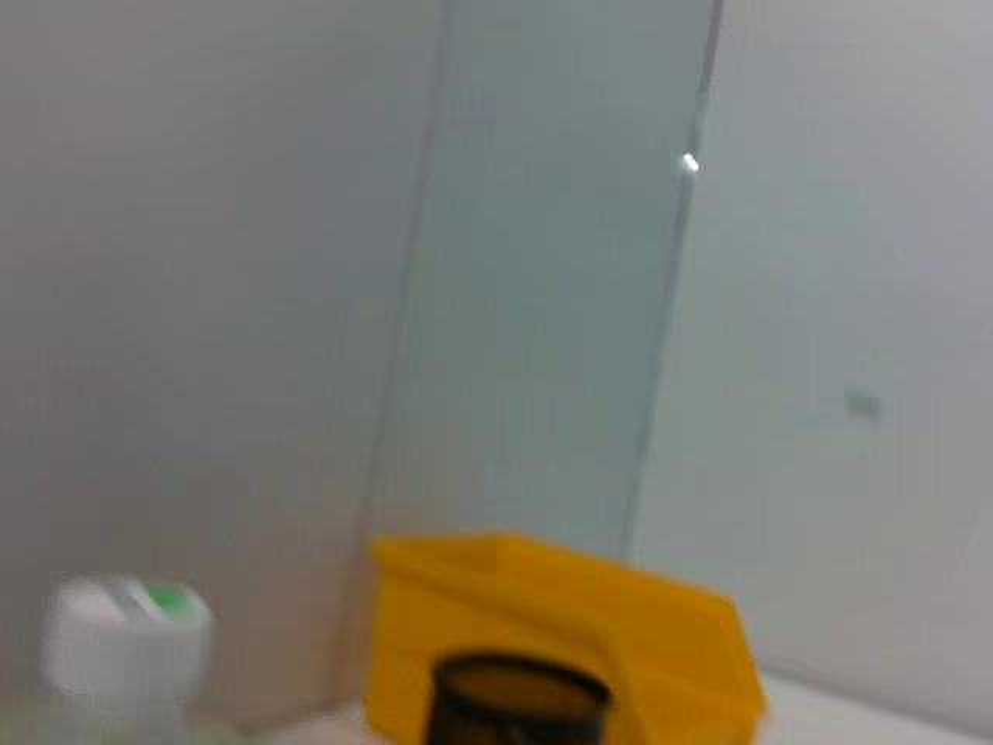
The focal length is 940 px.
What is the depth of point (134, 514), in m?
0.487
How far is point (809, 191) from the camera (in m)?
0.880
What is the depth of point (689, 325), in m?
0.933
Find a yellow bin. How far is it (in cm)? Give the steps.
Position in the image: (663, 640)
Edge pixels: (374, 639), (745, 639)
Size in the image = 745 − 374 = 371 px
Physical size ≈ 22.8 cm
Distance = focal length × physical size ÷ size in the image = 940 × 22.8 ÷ 371 = 57.8 cm
